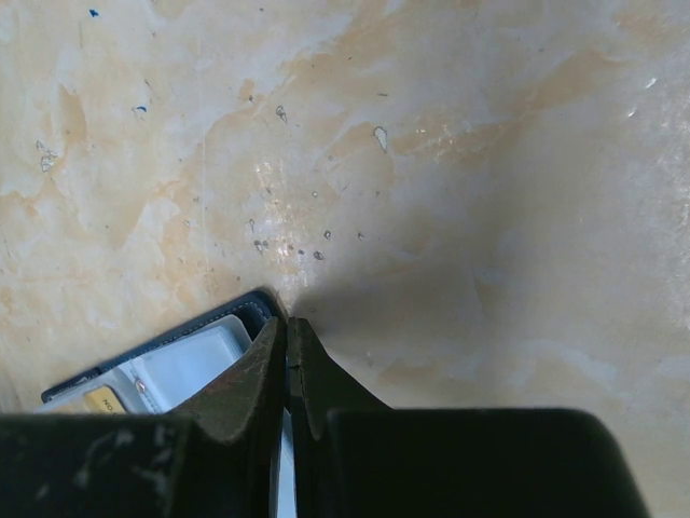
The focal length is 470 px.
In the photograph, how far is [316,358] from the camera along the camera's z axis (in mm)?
106

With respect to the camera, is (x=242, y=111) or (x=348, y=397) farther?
(x=242, y=111)

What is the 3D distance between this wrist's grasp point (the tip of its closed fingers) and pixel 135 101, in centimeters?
9.0

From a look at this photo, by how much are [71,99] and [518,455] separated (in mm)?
184

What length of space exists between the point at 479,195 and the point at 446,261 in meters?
0.02

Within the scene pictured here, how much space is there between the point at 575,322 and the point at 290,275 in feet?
0.26

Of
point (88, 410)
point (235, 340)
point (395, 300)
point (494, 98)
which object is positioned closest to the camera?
point (494, 98)

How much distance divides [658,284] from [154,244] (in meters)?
0.15

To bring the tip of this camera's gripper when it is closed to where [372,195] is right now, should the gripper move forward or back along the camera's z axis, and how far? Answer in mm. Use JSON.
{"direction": "back", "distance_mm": 19}

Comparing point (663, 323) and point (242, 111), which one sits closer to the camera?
point (663, 323)

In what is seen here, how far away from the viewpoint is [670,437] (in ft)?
0.39

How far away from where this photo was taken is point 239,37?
0.424 feet

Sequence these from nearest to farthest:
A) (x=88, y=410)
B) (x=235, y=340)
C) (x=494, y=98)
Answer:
1. (x=494, y=98)
2. (x=235, y=340)
3. (x=88, y=410)

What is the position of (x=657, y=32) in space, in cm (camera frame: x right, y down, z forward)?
(6.1, -4.4, 9.7)

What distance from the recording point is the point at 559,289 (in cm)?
11.8

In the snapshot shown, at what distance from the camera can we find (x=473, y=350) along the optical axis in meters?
0.13

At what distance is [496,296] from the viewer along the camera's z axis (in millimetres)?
124

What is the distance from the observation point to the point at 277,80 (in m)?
0.13

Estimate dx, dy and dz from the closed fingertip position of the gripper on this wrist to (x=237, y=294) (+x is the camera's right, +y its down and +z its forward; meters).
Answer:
(-0.019, -0.009, 0.010)

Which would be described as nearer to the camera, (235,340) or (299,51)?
(299,51)

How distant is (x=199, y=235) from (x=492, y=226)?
0.09 metres

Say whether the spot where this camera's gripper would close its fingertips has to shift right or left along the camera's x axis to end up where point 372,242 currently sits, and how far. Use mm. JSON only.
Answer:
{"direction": "right", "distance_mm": 26}

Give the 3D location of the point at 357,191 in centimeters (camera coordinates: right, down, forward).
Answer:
(0.3, -1.9, 13.0)

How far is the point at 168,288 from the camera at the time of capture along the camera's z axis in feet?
0.56

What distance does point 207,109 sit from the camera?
14.0 cm

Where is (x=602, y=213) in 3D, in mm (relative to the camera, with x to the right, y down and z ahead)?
(57, -10, 110)
